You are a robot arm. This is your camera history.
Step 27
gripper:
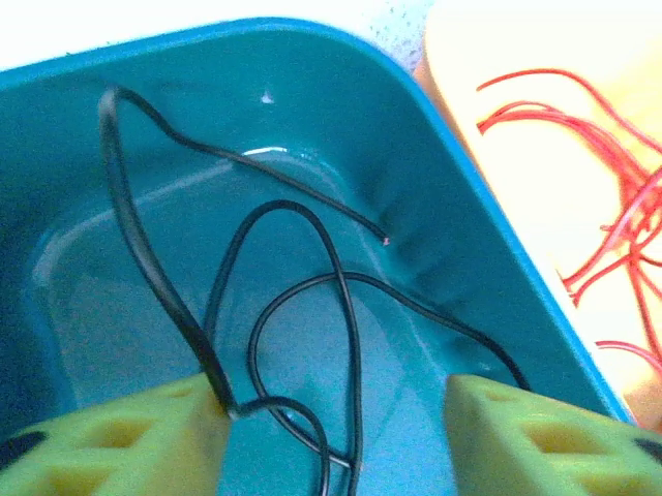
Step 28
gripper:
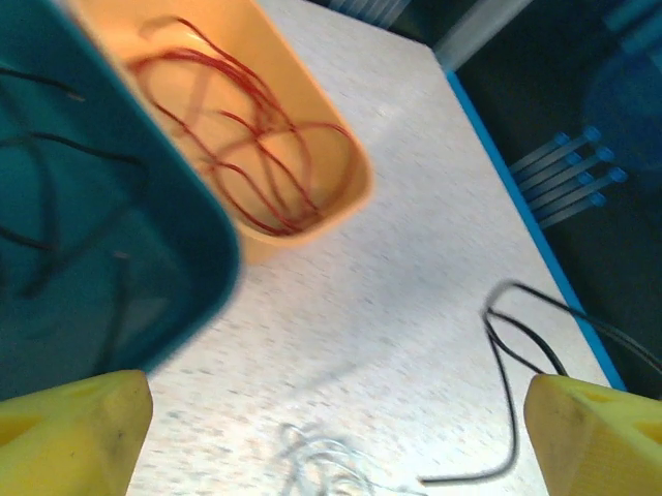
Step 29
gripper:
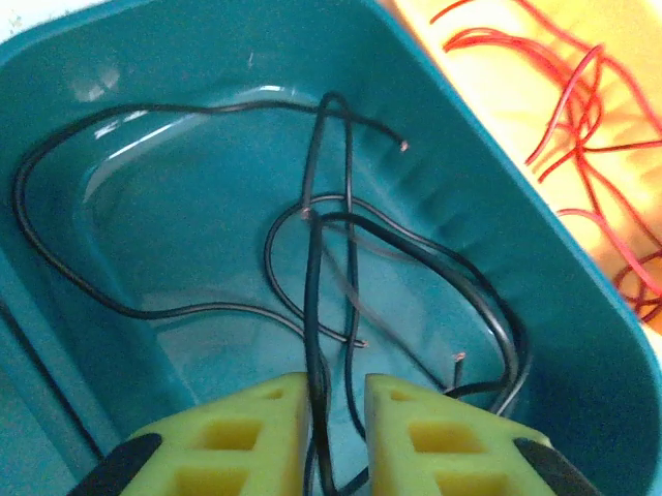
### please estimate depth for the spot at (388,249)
around 0.204 metres

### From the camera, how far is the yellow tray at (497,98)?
around 0.260 metres

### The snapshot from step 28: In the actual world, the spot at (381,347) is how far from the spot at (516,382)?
around 0.197 metres

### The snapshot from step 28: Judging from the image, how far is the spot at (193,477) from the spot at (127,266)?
around 0.132 metres

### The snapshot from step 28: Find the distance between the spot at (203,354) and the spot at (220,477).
around 0.073 metres

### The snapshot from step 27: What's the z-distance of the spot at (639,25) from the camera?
around 0.209 metres

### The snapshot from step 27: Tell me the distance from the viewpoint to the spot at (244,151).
around 0.178 metres

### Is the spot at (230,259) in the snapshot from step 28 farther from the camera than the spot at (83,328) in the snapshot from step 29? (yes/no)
yes

